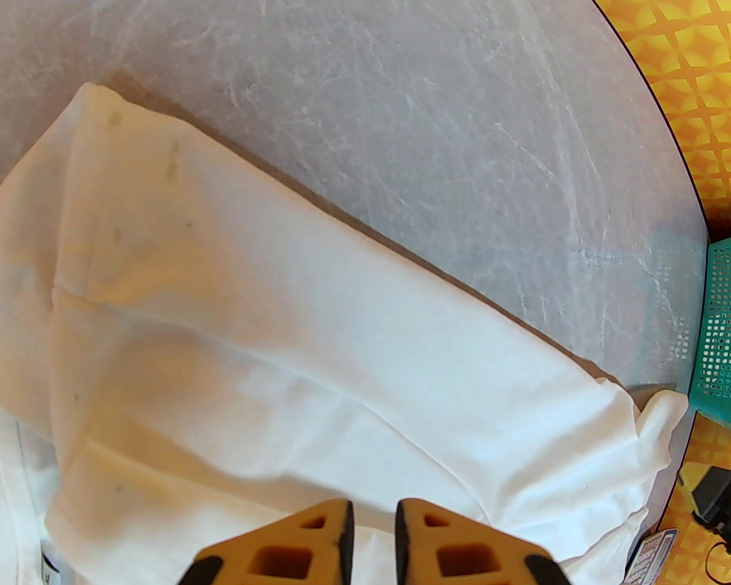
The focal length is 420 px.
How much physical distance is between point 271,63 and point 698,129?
1.902ft

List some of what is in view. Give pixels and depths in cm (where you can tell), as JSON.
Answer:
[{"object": "shirt", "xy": [275, 338], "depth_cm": 13.9}, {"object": "teal basket", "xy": [723, 338]}]

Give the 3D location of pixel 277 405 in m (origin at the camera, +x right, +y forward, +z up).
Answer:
(-0.030, 0.140, -0.039)

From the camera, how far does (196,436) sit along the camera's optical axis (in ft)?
0.406

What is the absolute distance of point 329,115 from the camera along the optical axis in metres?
0.145

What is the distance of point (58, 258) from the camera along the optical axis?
0.317ft

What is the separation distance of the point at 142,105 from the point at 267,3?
6.3 centimetres

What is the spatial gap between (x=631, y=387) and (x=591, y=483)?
0.347ft

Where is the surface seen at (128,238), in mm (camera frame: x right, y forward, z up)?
(-71, 109, 16)

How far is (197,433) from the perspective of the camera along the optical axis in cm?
12.4

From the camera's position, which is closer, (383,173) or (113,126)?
(113,126)

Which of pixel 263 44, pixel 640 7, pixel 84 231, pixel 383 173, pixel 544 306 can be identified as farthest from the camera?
pixel 640 7

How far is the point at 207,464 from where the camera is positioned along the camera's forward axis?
0.126 meters

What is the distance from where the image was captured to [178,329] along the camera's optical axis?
12.0 cm

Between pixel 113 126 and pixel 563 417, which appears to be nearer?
pixel 113 126

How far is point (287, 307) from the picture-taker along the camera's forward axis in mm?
141

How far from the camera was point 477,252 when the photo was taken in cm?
19.1

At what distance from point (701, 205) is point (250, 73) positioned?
0.759 m
